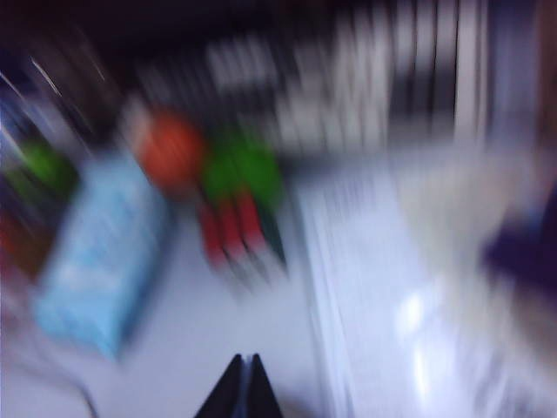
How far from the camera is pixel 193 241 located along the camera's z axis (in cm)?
43.9

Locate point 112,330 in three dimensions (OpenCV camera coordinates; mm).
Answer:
(-164, 118, 382)

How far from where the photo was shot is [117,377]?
15.20 inches

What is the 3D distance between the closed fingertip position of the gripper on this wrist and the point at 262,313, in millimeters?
272

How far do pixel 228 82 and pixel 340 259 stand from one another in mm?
261

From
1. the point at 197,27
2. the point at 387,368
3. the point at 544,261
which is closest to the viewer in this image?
the point at 544,261

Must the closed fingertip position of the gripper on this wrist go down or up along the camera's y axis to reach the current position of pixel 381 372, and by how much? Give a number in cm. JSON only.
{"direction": "down", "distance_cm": 8.3}

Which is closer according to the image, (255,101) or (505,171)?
(505,171)

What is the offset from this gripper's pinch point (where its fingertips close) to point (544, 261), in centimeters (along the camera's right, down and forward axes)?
(15.1, -0.8, 12.1)

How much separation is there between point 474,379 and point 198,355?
0.23 metres

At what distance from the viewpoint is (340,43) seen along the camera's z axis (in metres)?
0.42

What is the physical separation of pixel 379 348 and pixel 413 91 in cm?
23.0

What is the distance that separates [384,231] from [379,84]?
5.76 inches

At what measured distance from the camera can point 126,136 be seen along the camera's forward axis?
530 millimetres

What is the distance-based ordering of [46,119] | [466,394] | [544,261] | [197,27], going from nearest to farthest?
[544,261], [466,394], [197,27], [46,119]

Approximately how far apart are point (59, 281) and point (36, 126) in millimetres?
279

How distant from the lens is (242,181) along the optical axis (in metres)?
0.37

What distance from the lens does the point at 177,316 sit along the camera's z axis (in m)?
0.40

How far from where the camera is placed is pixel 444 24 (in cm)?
37.2

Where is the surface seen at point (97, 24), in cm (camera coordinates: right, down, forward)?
(-23.7, -23.2, 50.5)

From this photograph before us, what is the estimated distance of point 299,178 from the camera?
42.0 centimetres

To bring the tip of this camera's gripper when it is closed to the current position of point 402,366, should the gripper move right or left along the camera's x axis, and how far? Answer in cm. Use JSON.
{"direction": "right", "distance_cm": 9.4}

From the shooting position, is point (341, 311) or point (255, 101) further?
point (255, 101)

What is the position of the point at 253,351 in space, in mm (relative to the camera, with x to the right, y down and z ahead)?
(-26, 125, 346)

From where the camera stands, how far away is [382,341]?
0.30 meters

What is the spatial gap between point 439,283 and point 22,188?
1.706 feet
